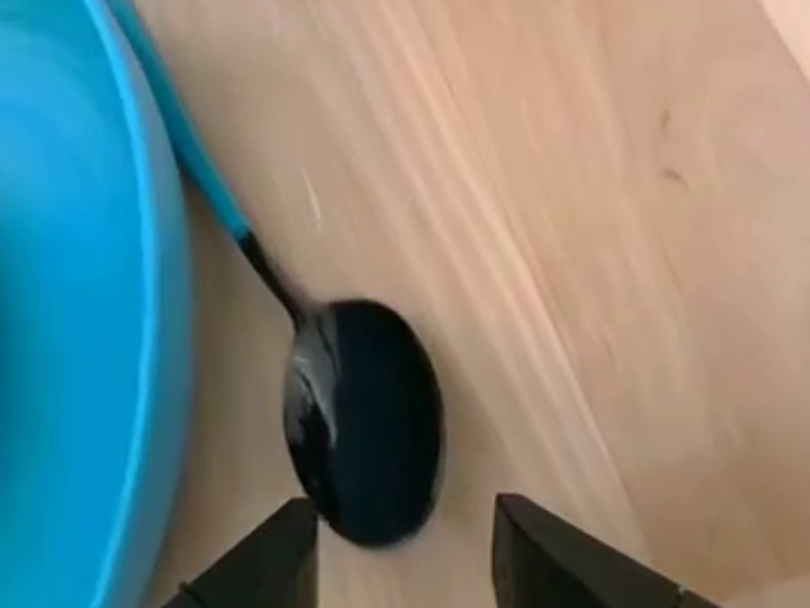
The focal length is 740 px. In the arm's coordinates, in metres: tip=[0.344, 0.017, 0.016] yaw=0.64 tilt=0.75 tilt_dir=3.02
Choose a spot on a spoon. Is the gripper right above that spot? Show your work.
Spoon: at (361, 386)
Going straight down, the gripper lands at: (470, 521)
Error right in the image ≈ -0.012 m
Error up in the image ≈ 0.023 m
Image right, in the arm's axes = (cos(yaw), sin(yaw)) = (cos(0.64), sin(0.64)) = (0.802, 0.597)
Image up, in the arm's axes = (-sin(yaw), cos(yaw)) = (-0.597, 0.802)
Move = error right · image right + error up · image up = -0.012 · (0.802, 0.597) + 0.023 · (-0.597, 0.802) = (-0.023, 0.011) m
New position = tip + move = (0.344, 0.017) + (-0.023, 0.011) = (0.321, 0.028) m
Distance to move = √((-0.023)² + 0.011²) = 0.025 m
Lined up (within 0.02 m)? 0.025 ≥ 0.02, so no
